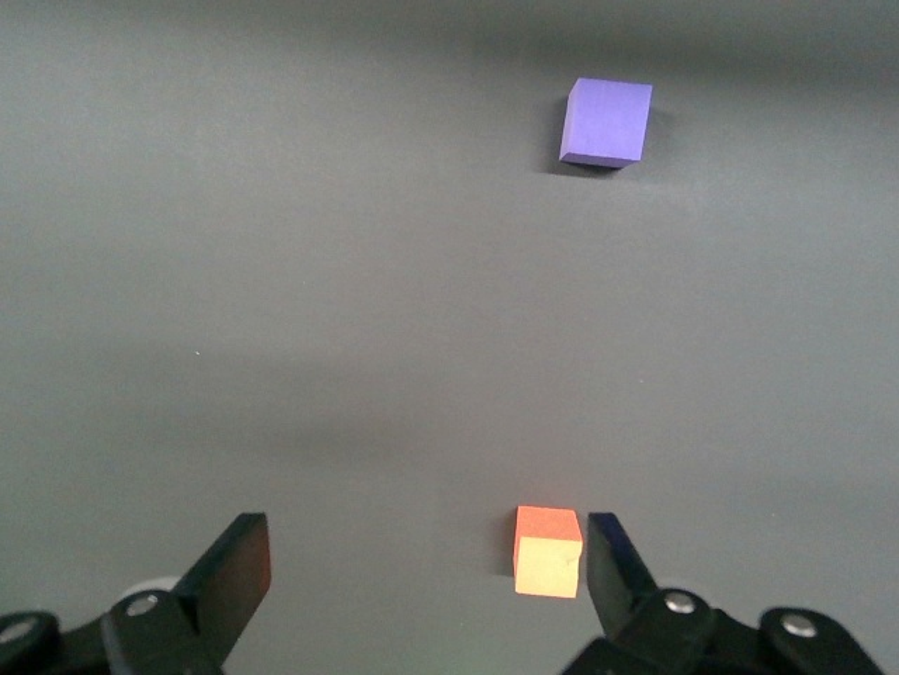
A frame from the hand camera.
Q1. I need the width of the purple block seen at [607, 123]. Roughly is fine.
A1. Approximately 0.07 meters.

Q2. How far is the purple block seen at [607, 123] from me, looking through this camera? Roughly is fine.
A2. Approximately 0.45 meters.

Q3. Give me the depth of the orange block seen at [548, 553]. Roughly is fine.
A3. Approximately 0.53 meters.

